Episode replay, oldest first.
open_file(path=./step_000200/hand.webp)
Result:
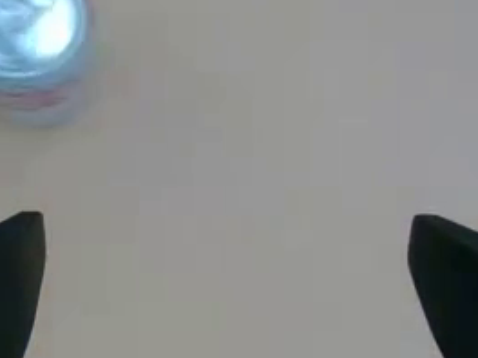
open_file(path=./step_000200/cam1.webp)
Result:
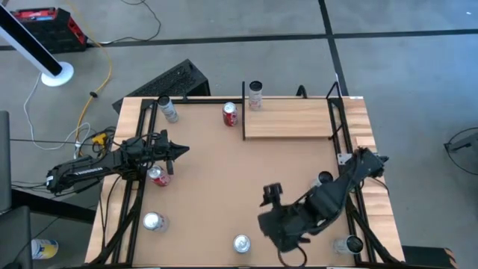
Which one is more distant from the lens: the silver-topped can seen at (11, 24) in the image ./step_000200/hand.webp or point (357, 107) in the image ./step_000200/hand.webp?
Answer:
Looks like point (357, 107) in the image ./step_000200/hand.webp.
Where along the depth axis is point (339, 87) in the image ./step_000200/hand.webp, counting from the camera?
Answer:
39.5 centimetres, roughly.
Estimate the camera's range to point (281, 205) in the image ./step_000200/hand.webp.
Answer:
Close to 37.1 centimetres.
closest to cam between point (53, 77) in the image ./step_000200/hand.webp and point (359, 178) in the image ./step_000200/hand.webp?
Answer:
The closer one is point (53, 77) in the image ./step_000200/hand.webp.
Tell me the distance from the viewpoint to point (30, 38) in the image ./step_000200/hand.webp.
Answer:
Looks like 22.3 centimetres.
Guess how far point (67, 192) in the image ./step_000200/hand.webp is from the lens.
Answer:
Approximately 33.2 centimetres.
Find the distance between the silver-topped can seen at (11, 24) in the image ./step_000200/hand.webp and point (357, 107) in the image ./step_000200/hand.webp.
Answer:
24.3 centimetres
